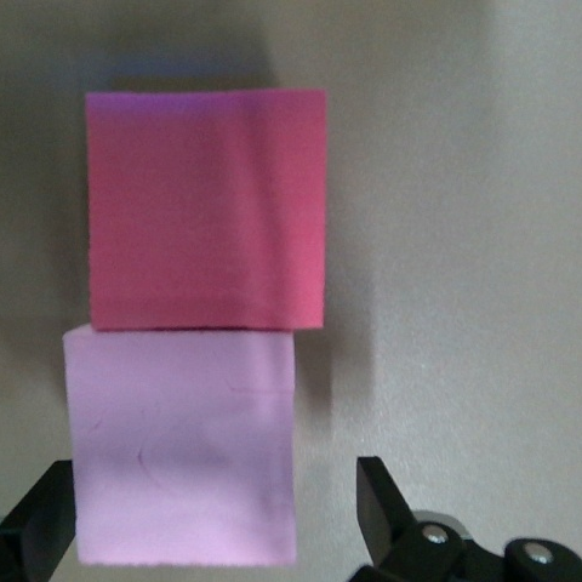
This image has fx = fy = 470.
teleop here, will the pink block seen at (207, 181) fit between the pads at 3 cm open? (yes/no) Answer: no
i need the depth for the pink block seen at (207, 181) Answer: That's 11.6 cm.
